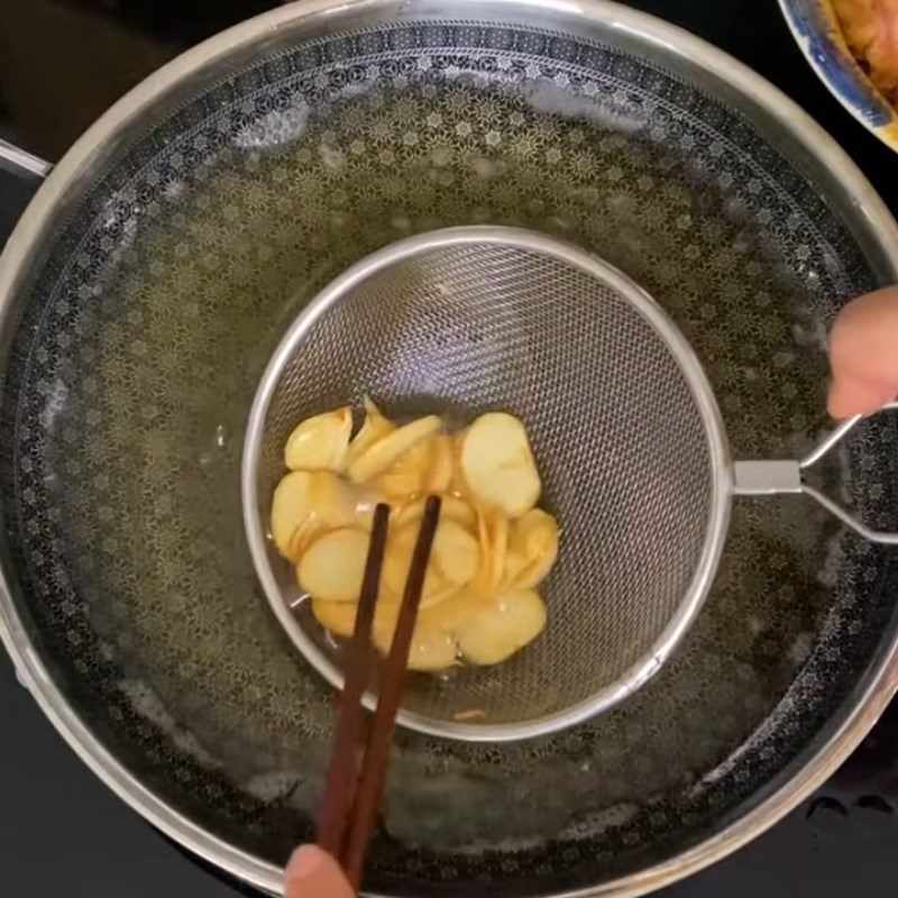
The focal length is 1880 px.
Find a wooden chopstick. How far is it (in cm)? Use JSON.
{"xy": [351, 699], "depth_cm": 52.7}
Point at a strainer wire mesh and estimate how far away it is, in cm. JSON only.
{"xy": [580, 442], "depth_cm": 59.5}
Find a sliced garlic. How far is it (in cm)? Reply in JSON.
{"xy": [500, 464], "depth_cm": 58.1}
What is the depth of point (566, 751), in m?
0.573
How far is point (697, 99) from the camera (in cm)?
57.2
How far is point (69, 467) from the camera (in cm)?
57.0
